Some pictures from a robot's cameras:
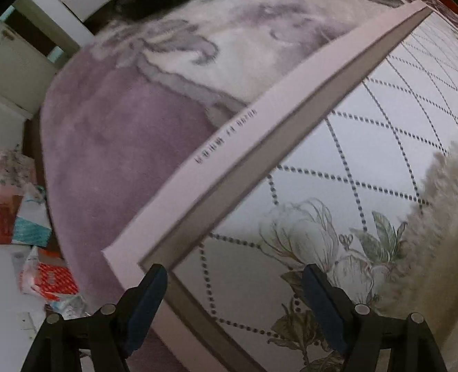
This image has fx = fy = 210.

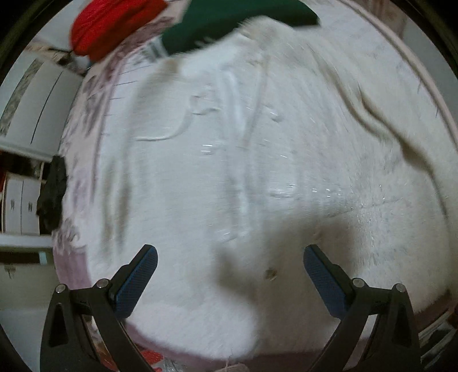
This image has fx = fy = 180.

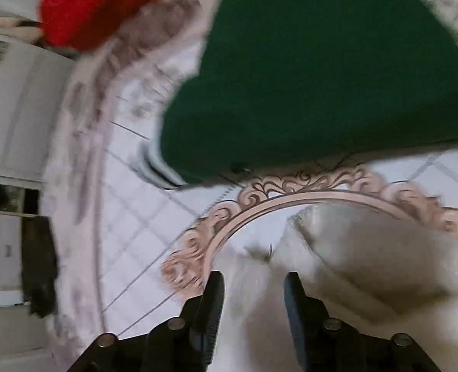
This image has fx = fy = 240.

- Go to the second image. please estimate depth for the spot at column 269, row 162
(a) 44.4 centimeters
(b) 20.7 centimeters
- (b)
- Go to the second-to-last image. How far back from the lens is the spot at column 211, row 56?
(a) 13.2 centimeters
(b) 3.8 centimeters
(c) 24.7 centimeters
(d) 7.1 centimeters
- (c)
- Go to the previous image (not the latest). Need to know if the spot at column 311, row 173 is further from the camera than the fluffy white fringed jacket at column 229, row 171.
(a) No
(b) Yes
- (a)
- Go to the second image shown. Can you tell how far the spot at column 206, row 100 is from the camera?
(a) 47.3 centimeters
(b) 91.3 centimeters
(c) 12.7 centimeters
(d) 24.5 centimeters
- (d)
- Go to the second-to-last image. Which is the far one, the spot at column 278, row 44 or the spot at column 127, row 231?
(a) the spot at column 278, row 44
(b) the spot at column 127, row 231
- (b)
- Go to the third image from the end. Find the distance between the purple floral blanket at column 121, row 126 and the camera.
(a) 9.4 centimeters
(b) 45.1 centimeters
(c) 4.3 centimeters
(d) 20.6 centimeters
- (d)
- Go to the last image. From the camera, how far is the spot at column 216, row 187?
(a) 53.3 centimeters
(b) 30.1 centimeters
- (b)
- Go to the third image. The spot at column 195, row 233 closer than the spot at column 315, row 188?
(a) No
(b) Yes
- (a)
